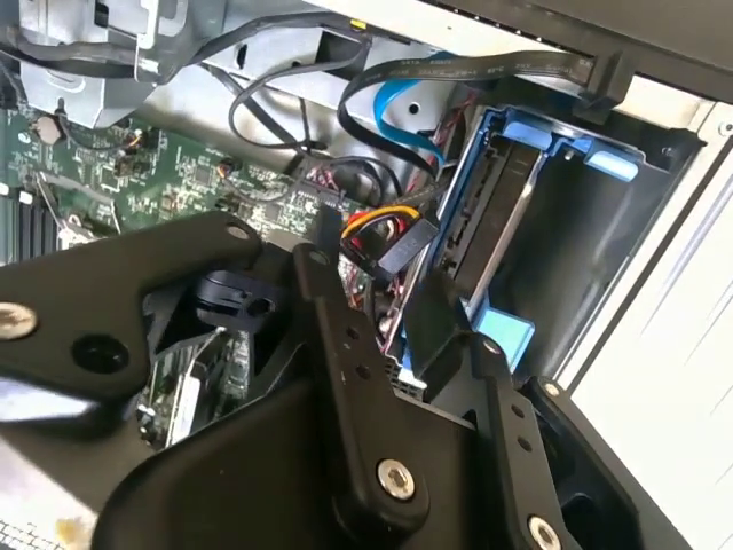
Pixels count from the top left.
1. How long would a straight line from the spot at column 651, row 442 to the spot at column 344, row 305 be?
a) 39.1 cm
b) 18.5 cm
a
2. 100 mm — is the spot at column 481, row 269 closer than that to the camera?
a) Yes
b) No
b
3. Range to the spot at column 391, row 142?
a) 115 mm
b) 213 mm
b
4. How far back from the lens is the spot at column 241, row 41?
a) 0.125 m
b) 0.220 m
b
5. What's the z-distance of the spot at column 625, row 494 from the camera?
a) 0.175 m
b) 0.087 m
b
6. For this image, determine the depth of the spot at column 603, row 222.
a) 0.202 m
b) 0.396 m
a
